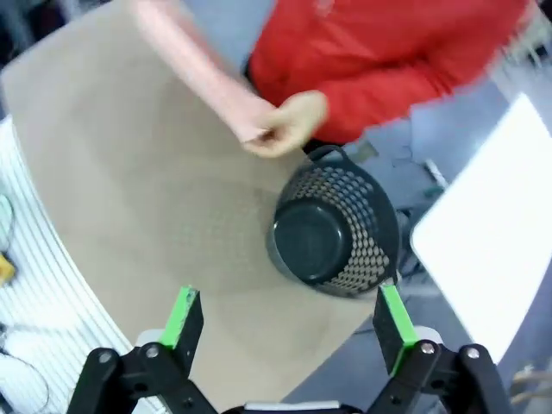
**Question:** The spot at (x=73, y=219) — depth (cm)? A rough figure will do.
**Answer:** The camera is 61 cm from the spot at (x=73, y=219).

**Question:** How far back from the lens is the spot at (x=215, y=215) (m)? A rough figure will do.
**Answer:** Roughly 0.69 m from the viewpoint.

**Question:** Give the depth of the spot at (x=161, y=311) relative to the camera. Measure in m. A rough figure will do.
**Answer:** Looks like 0.62 m.

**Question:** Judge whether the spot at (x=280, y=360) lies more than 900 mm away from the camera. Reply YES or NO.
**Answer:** NO

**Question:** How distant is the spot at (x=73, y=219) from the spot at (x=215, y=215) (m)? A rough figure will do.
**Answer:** It comes to 0.34 m.

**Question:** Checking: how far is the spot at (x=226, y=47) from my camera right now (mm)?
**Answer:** About 1813 mm from the camera.

